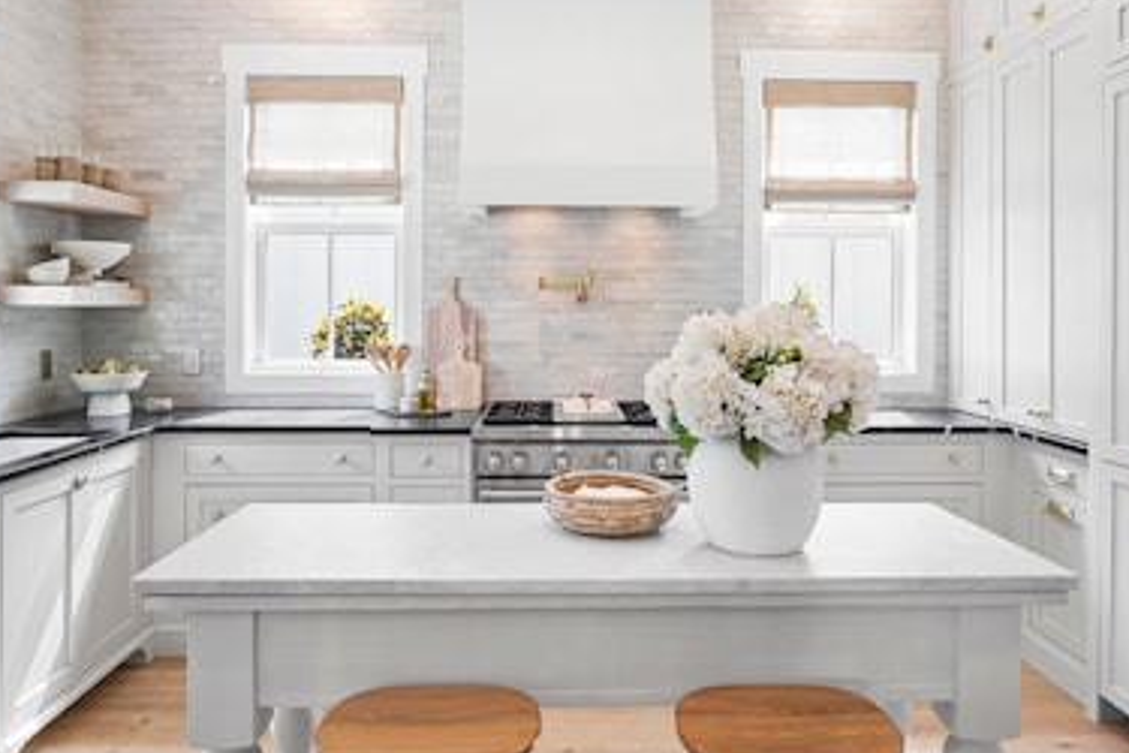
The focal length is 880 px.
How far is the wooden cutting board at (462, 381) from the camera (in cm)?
403.1
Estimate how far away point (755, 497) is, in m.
1.64
